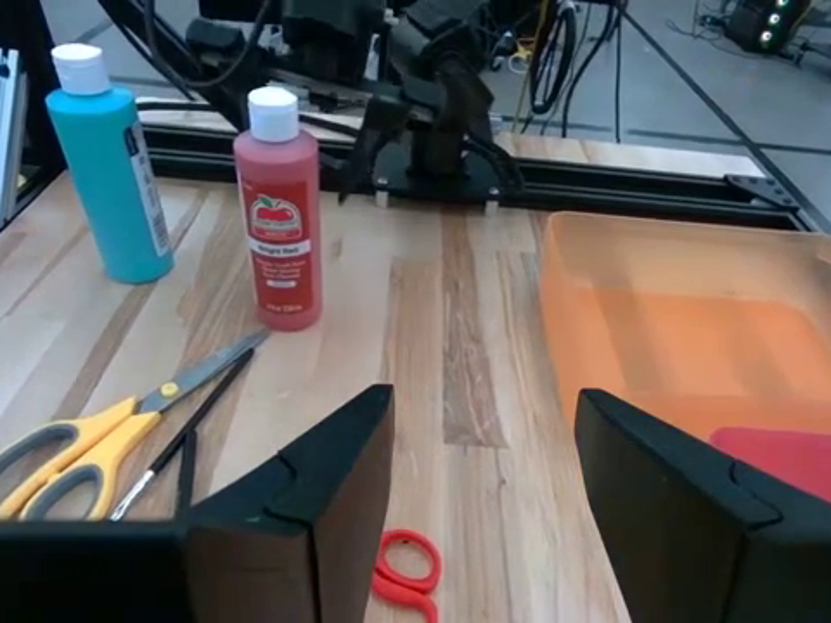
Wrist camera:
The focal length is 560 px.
**Gripper's leading side when heading for the blue bottle at (x=94, y=113), camera view: right or left?**
left

**If a tag for the gripper must sit beside it facing away from the white cap at (x=78, y=59), should it go on the gripper's left or right side?**
right

**Were the blue bottle at (x=94, y=113) moved across to the gripper's other side, would it appear left of the gripper in the image?**
no

